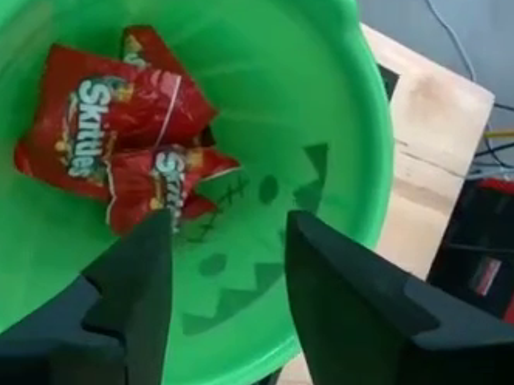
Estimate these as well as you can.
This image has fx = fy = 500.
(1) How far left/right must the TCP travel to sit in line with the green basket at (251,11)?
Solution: 1.3 centimetres right
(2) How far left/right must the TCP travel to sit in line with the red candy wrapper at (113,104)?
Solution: 4.8 centimetres left
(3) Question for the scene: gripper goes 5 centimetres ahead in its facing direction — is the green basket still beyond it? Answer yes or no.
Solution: Yes
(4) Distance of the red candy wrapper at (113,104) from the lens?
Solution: 23.8 centimetres
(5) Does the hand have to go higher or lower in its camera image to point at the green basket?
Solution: Up
